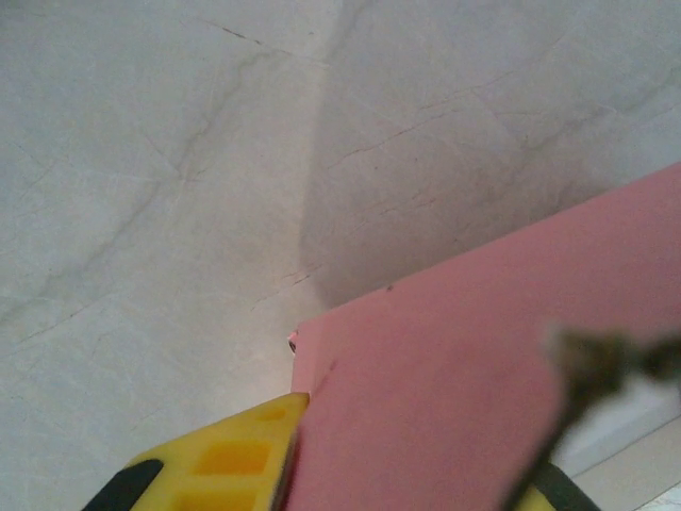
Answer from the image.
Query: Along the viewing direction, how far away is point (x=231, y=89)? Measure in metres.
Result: approximately 0.187 m
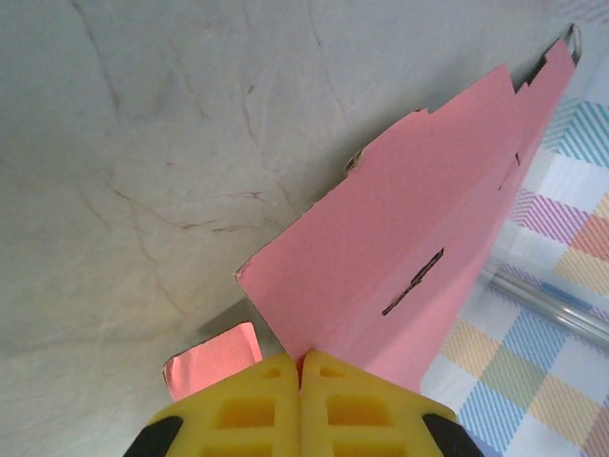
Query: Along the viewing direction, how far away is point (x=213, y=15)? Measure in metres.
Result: approximately 0.060 m
